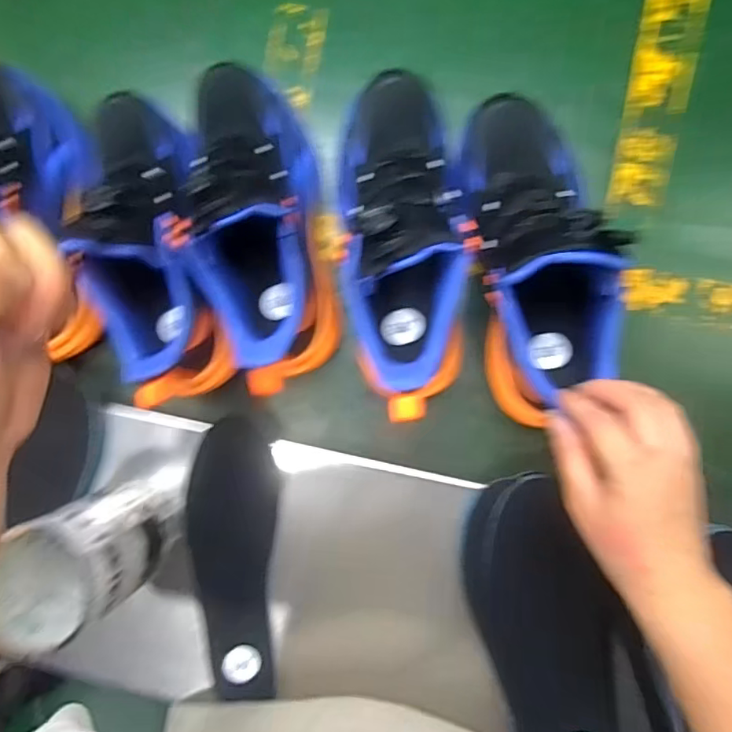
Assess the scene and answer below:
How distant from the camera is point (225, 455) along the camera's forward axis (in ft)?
1.493

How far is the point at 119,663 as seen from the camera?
50.3cm

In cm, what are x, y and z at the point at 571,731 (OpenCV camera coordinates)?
(15.2, 27.2, 41.2)

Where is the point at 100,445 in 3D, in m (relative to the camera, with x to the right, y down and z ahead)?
(-0.225, 0.067, 0.456)

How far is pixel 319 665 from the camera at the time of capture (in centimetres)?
51.0

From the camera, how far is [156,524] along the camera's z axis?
436 millimetres

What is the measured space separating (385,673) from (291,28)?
22.83 inches

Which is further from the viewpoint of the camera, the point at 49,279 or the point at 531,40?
the point at 531,40

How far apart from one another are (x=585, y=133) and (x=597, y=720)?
451 mm

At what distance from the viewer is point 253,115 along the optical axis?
0.414 metres

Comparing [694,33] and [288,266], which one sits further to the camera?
[694,33]

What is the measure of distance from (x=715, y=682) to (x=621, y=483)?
0.100 meters

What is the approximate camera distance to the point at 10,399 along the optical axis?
219mm

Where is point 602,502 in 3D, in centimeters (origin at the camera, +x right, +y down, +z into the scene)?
(13.0, 7.5, 30.5)

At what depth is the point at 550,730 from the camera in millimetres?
412

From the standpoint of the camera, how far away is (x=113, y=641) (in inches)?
19.90

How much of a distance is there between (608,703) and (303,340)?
356mm

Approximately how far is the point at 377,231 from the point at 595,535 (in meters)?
0.214

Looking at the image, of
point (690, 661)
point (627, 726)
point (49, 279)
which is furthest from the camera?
point (627, 726)

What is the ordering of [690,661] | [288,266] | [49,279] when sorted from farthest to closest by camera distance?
[288,266] > [690,661] > [49,279]

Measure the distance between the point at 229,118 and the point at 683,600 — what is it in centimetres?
42.5

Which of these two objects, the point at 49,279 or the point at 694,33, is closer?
the point at 49,279

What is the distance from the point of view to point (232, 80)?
40.6 centimetres
